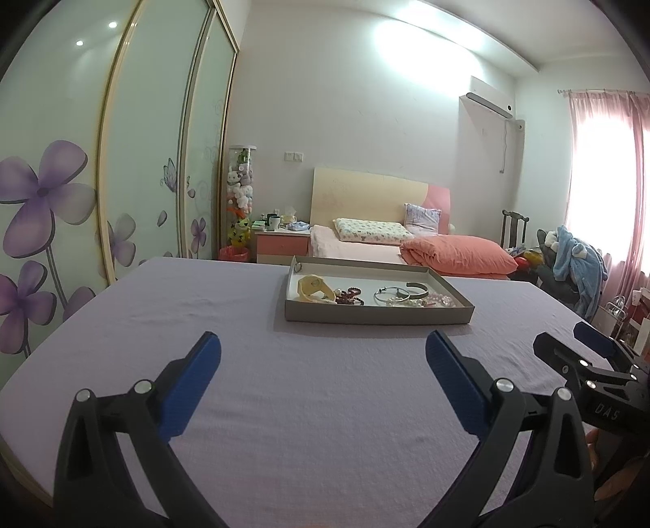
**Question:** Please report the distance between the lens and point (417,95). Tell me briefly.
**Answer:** The range from the camera to point (417,95) is 2056 mm.

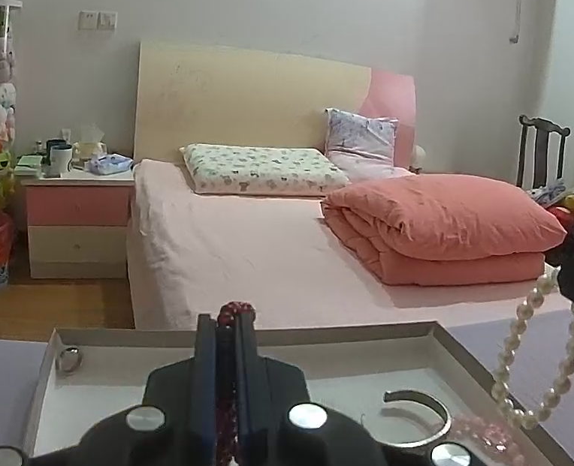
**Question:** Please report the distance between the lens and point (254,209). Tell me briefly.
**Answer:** The range from the camera to point (254,209) is 1645 mm.

